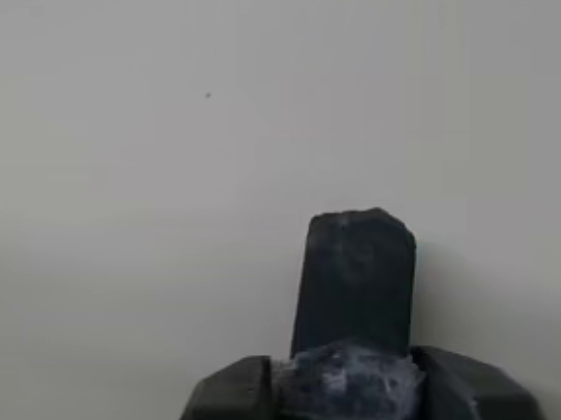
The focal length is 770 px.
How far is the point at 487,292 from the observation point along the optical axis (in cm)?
11.3

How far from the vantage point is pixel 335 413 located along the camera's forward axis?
0.09m

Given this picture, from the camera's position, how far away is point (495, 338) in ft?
0.36

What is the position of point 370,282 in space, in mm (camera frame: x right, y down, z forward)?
(11, 9, 96)

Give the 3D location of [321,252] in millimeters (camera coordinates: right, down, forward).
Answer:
(5, 6, 97)

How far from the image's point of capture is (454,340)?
0.357 feet

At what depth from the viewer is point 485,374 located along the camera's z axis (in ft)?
0.27

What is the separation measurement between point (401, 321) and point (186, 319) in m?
0.03

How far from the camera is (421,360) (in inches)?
3.64

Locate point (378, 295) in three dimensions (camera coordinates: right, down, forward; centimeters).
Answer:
(1.2, 1.1, 9.5)

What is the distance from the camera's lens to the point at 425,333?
11.0cm

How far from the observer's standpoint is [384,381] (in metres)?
0.09

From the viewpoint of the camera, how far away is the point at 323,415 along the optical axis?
0.281 ft
